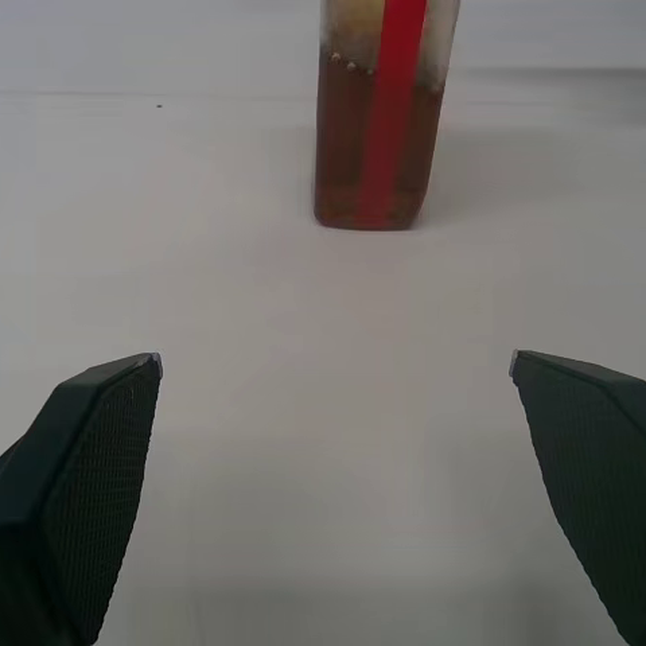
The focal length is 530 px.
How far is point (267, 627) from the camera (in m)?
0.09
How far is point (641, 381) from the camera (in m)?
0.08
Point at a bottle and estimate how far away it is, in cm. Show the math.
Location: (385, 47)
Opposite edges: (318, 110), (438, 116)
Span in the image = sqrt((438 - 318)^2 + (116 - 110)^2) = 120 px
Real span: about 4.1 cm
Distance from the camera = focal length * real span / span in the image = 530 * 4.1 / 120 = 18.1 cm
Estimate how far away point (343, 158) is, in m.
0.19
